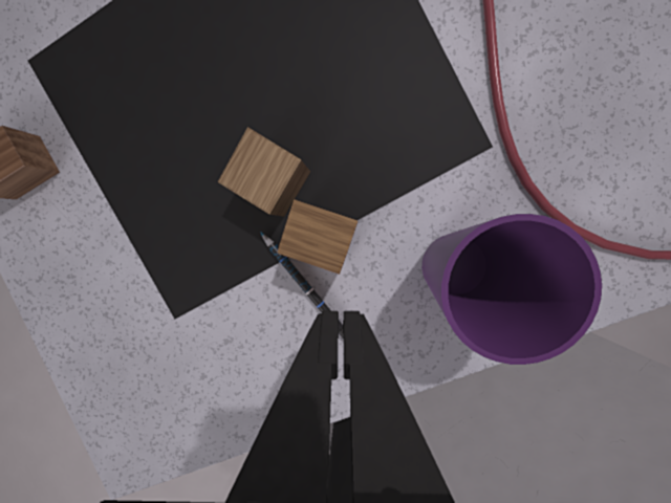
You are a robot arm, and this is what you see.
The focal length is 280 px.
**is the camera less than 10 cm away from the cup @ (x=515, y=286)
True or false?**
False.

